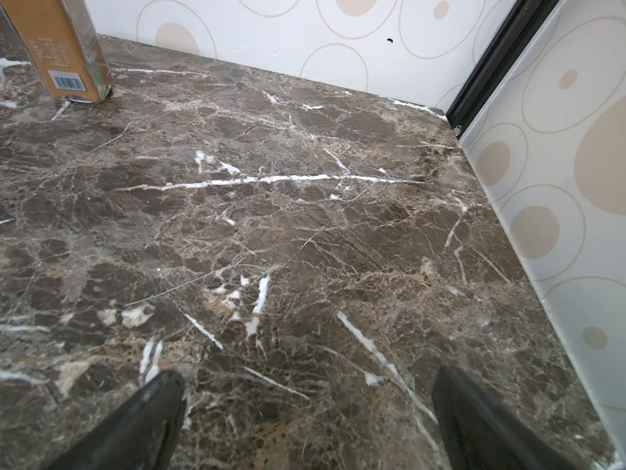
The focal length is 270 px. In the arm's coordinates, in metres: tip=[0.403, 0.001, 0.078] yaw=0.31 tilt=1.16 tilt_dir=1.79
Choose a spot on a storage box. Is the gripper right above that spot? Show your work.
Storage box: at (50, 20)
Going straight down, the gripper lands at: (285, 409)
Offset right in the picture ≈ -0.198 m
Offset up in the picture ≈ 0.211 m
Picture right, in the arm's axes = (cos(yaw), sin(yaw)) = (cos(0.31), sin(0.31)) = (0.952, 0.305)
Picture up, in the arm's axes = (-sin(yaw), cos(yaw)) = (-0.305, 0.952)
Move = offset right × picture right + offset up × picture up = -0.198 × (0.952, 0.305) + 0.211 × (-0.305, 0.952) = (-0.253, 0.140) m
Goal = tip + move = (0.403, 0.001) + (-0.253, 0.140) = (0.150, 0.141) m
Distance to move = √((-0.253)² + 0.140²) = 0.289 m
Lined up (within 0.02 m)? 0.289 ≥ 0.02, so no
